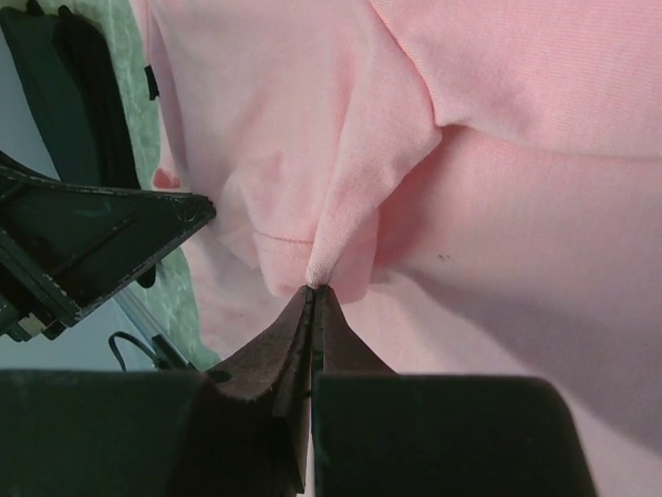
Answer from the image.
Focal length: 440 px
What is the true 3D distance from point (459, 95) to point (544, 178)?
2.9 centimetres
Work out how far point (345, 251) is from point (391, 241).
2.3 centimetres
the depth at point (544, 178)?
10.7 centimetres
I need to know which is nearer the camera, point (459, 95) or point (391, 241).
Point (459, 95)
